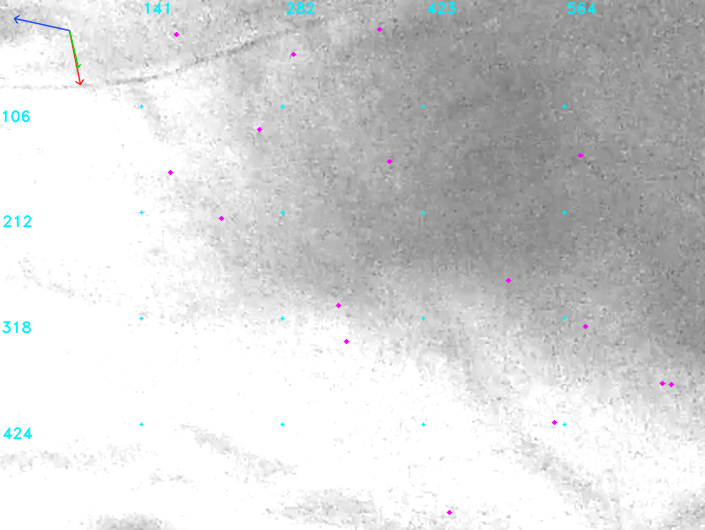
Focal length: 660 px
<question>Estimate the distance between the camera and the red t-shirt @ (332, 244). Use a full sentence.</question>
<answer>The red t-shirt @ (332, 244) sits 15.3 centimeters from the camera.</answer>
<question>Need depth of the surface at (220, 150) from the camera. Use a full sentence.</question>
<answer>The depth of the surface at (220, 150) is 16.0 centimeters.</answer>
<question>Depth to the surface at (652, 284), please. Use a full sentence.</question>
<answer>From where the picture was taken, the surface at (652, 284) is about 13.7 centimeters away.</answer>
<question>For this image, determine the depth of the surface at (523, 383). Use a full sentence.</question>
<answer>The camera sees the surface at (523, 383) at a depth of 14.2 centimeters.</answer>
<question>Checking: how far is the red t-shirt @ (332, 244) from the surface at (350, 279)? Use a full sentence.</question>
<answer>The distance of the red t-shirt @ (332, 244) from the surface at (350, 279) is about 0.9 centimeters.</answer>
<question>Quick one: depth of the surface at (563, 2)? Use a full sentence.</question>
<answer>The depth of the surface at (563, 2) is 14.4 centimeters.</answer>
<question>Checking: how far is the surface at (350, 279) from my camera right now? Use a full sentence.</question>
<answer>The estimated depth of the surface at (350, 279) from the camera is 15.2 centimeters.</answer>
